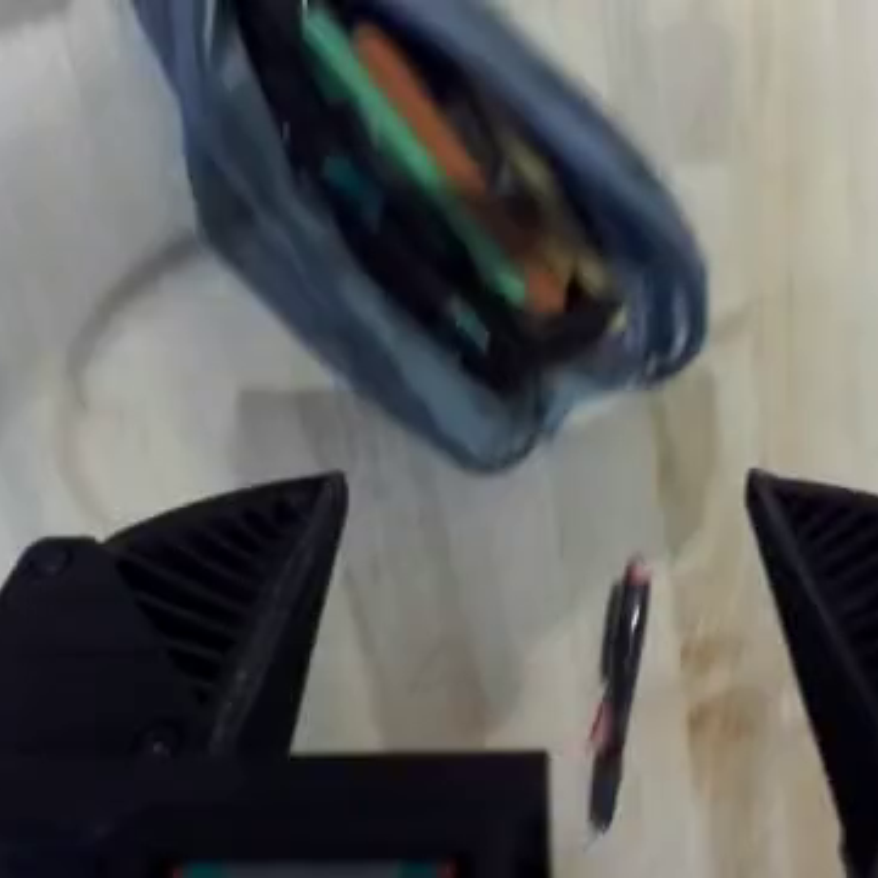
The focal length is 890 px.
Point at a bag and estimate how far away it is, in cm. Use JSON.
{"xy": [479, 349], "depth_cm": 31.2}
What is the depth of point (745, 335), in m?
0.37
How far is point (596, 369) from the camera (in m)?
0.33
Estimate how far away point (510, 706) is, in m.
0.40
